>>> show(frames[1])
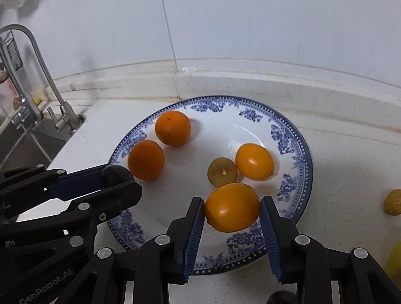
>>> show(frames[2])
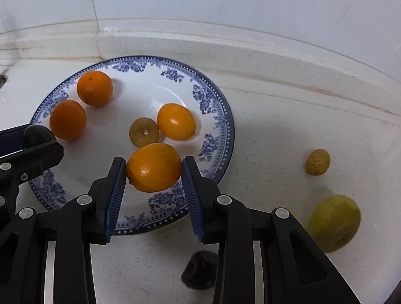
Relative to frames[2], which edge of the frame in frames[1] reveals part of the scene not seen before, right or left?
Left
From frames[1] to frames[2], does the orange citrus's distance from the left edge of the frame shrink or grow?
Shrink
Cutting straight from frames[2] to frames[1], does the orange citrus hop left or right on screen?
Right
